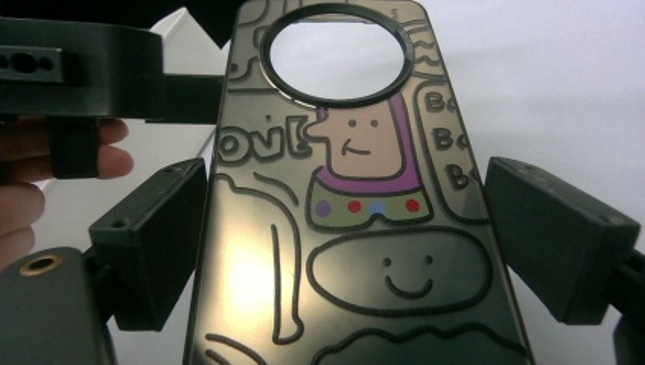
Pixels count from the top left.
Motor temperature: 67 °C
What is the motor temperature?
The motor temperature is 67 °C.
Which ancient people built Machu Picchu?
The Inca
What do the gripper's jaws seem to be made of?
Dark, hard plastic
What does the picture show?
A shiny, flat case-like object with cartoon drawings and a round opening sits between two dark gripper jaws, with a person's fingers at the left.
Which sits closer to the camera, pixel x=171, y=344 or the case at x=358, y=221, in this frame?
the case at x=358, y=221
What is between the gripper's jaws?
A shiny case-like object with cartoon drawings
